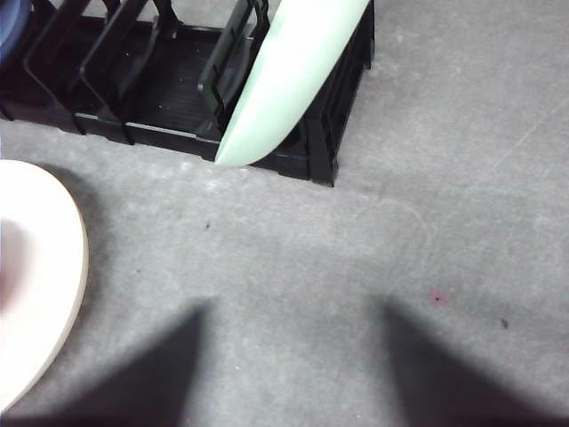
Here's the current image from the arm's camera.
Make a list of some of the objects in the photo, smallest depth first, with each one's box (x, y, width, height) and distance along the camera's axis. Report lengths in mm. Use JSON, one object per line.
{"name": "light green plate", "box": [216, 0, 153, 166], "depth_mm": 150}
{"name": "black dish rack", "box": [0, 0, 374, 185], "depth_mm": 286}
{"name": "white plate", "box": [0, 160, 88, 252], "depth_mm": 297}

